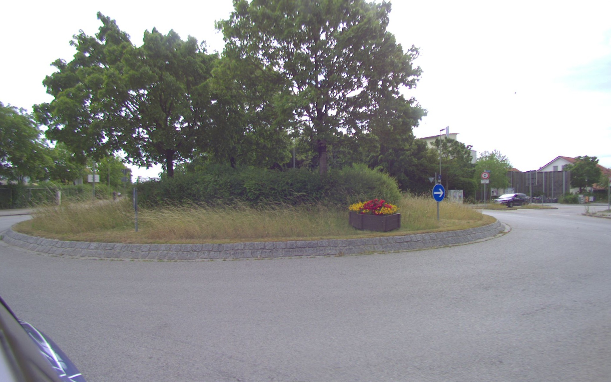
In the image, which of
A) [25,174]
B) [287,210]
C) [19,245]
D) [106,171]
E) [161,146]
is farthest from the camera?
[106,171]

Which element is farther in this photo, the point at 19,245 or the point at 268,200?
the point at 268,200

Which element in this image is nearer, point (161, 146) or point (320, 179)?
point (320, 179)

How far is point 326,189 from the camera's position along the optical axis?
11.0m

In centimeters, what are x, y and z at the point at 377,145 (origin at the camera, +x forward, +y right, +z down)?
(1319, 320, -177)

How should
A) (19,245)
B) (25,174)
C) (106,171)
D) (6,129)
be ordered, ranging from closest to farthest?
1. (19,245)
2. (6,129)
3. (25,174)
4. (106,171)

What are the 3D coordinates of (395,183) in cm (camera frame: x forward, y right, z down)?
(1353, 403, -25)

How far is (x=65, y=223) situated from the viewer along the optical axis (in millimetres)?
8607

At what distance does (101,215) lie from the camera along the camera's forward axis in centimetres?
944

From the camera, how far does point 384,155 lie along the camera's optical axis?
34970mm

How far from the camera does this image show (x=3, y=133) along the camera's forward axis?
79.3ft

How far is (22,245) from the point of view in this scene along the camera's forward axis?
694 centimetres

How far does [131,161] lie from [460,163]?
38.6 metres

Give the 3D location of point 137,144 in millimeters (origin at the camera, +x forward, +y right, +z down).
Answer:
(13745, -7080, -1932)

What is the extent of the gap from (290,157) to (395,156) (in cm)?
1694

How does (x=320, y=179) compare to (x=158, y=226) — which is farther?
(x=320, y=179)

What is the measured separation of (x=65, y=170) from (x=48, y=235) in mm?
40564

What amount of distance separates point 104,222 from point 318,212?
615 cm

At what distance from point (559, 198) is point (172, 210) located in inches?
2539

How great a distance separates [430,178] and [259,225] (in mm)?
35428

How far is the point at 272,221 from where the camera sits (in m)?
7.78

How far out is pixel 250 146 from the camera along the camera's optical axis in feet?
78.6

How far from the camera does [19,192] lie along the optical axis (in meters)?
26.8
